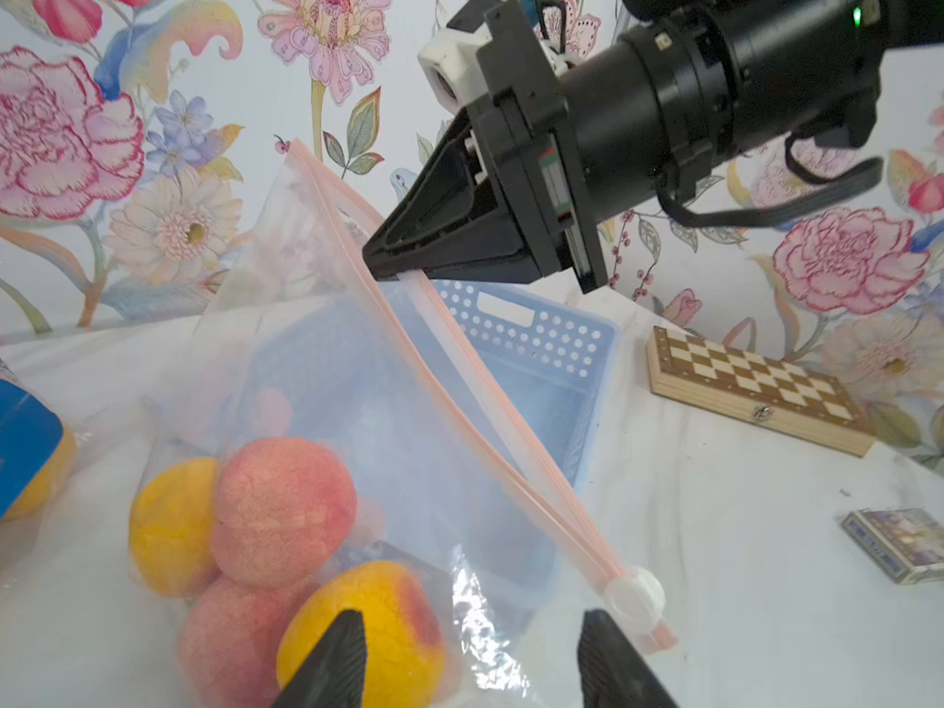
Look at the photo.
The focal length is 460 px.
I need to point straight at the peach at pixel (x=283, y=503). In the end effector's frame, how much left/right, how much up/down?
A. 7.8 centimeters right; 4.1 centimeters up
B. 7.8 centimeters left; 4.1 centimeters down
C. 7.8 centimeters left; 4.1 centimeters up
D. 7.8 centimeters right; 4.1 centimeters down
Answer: B
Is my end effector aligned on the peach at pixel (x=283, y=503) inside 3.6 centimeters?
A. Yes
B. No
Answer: B
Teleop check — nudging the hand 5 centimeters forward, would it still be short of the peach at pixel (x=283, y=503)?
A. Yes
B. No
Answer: A
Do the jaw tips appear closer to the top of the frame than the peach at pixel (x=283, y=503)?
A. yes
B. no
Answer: B
